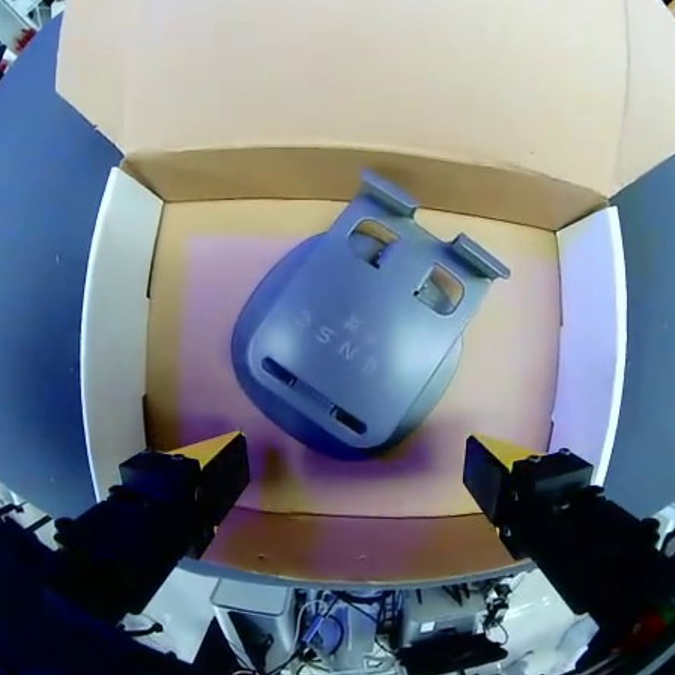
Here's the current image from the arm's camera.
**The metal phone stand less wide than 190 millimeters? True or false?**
true

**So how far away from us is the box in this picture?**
roughly 106 millimeters

